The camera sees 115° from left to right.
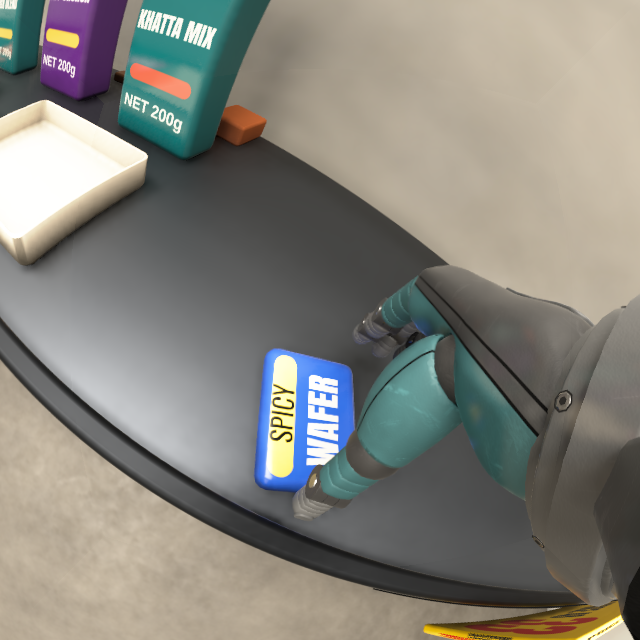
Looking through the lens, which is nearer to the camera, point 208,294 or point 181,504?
point 181,504

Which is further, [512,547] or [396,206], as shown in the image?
[396,206]

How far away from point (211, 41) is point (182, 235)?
0.17 metres

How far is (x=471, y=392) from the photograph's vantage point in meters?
0.07

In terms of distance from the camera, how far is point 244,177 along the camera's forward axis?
12.52 inches

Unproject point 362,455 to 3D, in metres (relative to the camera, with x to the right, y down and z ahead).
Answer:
(0.015, 0.047, 0.103)

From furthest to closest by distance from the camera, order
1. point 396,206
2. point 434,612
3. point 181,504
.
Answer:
point 434,612, point 396,206, point 181,504

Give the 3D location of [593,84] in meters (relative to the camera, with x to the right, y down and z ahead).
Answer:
(0.350, -0.302, 0.219)

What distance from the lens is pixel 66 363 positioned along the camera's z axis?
0.15 metres

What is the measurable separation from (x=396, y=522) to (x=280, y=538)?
0.10m

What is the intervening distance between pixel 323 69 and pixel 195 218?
0.30 meters

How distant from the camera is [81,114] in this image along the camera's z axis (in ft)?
0.85

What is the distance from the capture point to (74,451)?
70.0 centimetres

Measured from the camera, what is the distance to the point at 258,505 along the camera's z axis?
0.16 m

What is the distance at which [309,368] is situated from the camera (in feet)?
0.68

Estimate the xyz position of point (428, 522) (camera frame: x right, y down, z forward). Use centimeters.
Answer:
(8.3, 15.4, 20.0)

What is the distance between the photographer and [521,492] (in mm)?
51

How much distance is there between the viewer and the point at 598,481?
0.090 feet

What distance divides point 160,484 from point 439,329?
135mm

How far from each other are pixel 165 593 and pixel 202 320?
0.95 m

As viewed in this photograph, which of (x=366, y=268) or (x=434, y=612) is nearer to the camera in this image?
(x=366, y=268)

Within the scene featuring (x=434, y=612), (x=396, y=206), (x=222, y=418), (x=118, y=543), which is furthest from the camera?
(x=434, y=612)

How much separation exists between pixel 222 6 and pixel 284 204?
21.2cm
